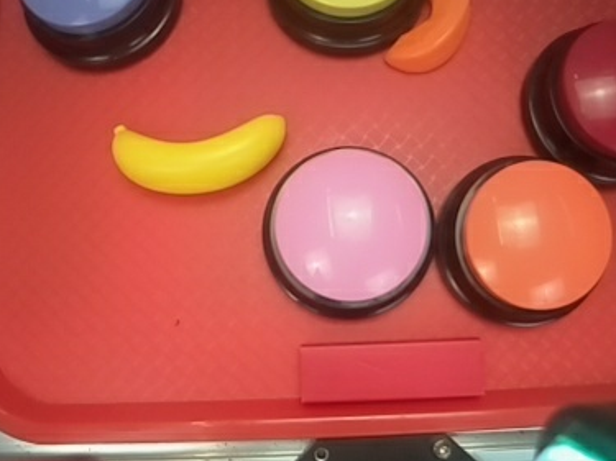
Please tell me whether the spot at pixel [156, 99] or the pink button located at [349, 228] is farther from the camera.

the spot at pixel [156, 99]

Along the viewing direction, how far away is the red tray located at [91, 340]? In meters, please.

0.280 meters

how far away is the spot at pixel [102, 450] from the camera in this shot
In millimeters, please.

269 millimeters

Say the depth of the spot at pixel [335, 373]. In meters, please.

0.261 meters

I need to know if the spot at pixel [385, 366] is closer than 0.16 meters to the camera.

no

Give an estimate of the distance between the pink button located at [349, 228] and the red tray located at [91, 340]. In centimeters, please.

14.6 centimeters

